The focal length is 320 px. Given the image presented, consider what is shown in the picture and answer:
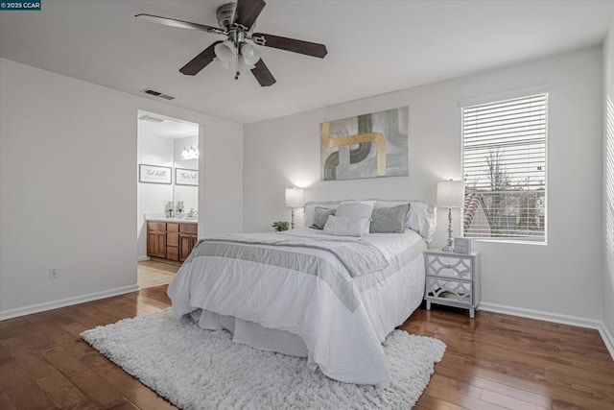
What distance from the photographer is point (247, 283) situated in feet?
7.61

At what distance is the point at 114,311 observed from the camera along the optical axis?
3232 millimetres

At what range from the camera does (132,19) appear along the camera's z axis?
8.02ft

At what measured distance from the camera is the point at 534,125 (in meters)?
3.16

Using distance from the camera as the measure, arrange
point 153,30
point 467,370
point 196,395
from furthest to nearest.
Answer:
1. point 153,30
2. point 467,370
3. point 196,395

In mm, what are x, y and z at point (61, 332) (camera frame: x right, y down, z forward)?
(-2090, 1088, 2693)

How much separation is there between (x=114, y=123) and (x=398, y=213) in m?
3.58

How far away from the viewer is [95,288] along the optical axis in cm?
371

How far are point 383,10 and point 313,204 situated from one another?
8.76ft

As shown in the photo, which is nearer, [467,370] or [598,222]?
[467,370]

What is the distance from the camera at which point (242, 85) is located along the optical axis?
12.4ft

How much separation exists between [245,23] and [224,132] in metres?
3.31

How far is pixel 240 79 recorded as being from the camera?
11.8 feet

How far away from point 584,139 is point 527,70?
0.87m

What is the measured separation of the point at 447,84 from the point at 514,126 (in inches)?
33.2

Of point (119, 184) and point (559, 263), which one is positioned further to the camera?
point (119, 184)

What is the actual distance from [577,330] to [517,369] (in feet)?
3.86

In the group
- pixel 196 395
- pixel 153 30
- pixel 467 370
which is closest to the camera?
pixel 196 395

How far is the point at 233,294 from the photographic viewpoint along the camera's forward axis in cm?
237

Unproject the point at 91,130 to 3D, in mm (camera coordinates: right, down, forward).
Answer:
(-2523, -877, 3701)

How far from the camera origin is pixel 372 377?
1799 mm

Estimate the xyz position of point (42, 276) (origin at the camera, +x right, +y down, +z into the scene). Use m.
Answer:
(-2.77, 0.74, 3.31)

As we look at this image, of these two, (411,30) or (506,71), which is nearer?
(411,30)
